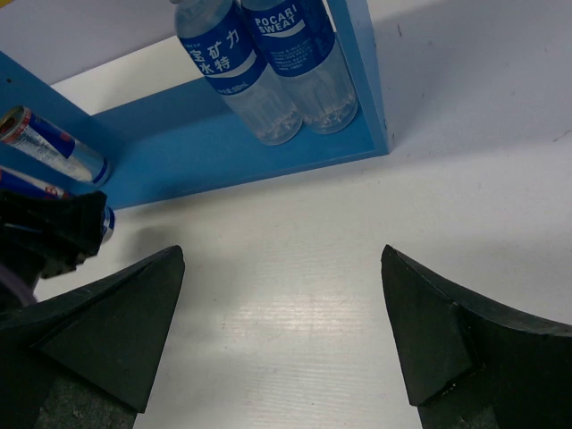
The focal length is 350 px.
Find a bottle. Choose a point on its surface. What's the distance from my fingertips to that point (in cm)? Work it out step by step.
Where the fingertips would meet: at (280, 256), depth ≈ 14.9 cm
Bottle: at (211, 29), depth ≈ 28.6 cm
Forward = object depth - fingertip depth = 28.6 - 14.9 = 13.7 cm
Right of the fingertips ≈ -6.2 cm
Down from the fingertips ≈ -16.9 cm
Distance = sqrt(forward^2 + right^2 + down^2) = sqrt(13.7^2 + (-6.2)^2 + (-16.9)^2) = 22.6 cm
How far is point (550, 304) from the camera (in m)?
0.27
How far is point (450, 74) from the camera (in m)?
0.38
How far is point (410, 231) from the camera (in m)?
0.33
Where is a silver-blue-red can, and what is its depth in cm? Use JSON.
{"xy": [27, 131], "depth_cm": 42.4}
